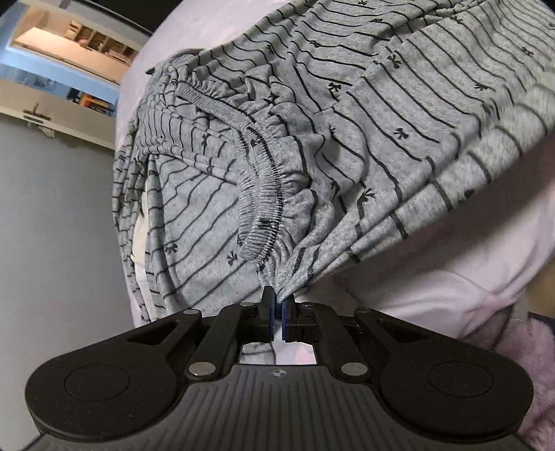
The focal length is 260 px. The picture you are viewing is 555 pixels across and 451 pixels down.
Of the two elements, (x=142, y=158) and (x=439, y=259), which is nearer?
(x=439, y=259)

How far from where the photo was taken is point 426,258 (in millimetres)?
193

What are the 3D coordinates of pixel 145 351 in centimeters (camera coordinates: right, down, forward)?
(-3.8, 3.4, 5.9)

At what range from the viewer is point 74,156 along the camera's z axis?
148.2cm

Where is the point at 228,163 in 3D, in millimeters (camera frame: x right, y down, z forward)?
(-50, -65, 240)

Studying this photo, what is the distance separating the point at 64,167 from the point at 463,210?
7.013 ft

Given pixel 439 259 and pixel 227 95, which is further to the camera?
pixel 227 95

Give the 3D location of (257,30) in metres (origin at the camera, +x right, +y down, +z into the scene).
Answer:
(-0.037, -0.328, 0.329)

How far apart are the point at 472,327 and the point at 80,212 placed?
190.5 centimetres

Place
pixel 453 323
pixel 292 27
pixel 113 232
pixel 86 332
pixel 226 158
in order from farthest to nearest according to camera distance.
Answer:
pixel 113 232 > pixel 86 332 > pixel 292 27 > pixel 226 158 > pixel 453 323

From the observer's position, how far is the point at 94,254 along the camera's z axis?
128.0 centimetres

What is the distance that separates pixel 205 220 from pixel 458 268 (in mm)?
243

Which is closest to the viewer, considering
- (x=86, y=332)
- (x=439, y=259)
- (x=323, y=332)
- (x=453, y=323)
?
(x=323, y=332)

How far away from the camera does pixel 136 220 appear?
1.248 ft

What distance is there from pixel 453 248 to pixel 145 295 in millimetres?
390

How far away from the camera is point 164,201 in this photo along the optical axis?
0.31 metres

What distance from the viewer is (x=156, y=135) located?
1.111 feet

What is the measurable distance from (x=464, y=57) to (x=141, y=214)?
19.59 inches

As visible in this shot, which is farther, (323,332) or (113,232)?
(113,232)

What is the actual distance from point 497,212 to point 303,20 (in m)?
0.36

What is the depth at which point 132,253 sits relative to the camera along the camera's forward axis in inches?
13.99

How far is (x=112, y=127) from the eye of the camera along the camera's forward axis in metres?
1.83

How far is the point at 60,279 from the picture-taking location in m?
1.00
